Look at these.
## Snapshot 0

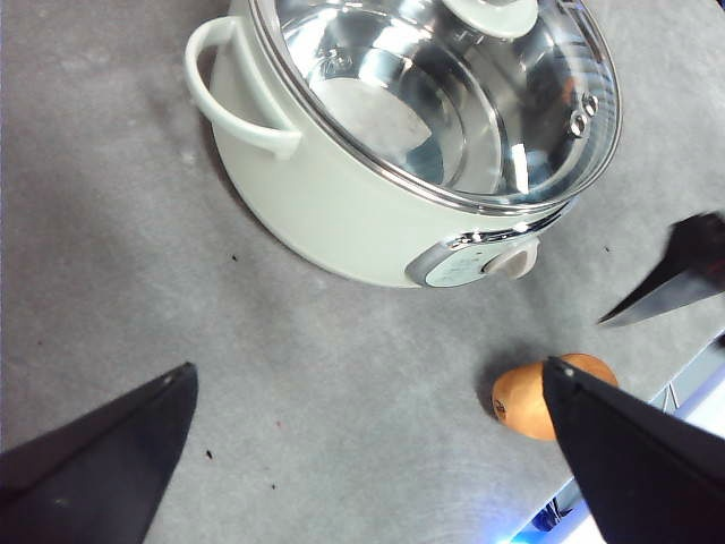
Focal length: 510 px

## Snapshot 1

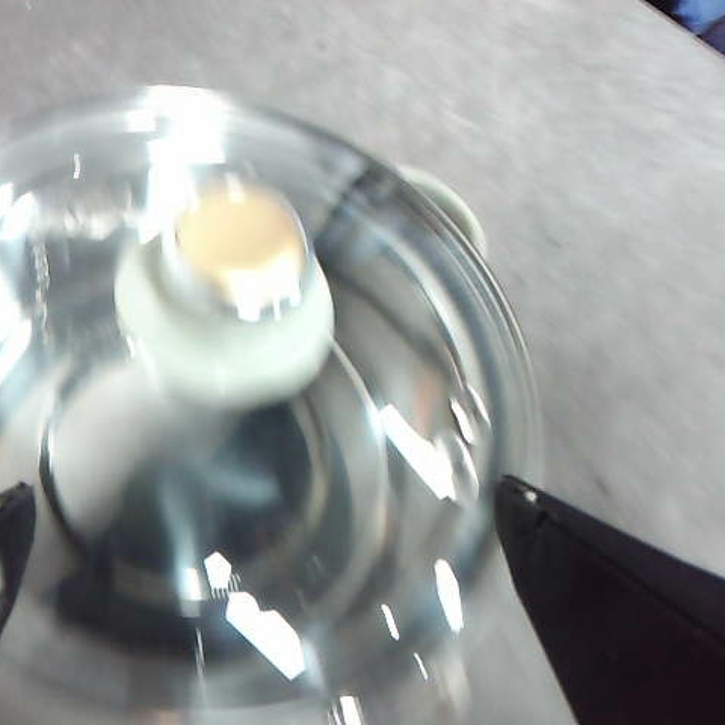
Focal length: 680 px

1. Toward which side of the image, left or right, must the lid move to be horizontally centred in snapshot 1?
right
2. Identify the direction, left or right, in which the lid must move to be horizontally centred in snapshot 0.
left
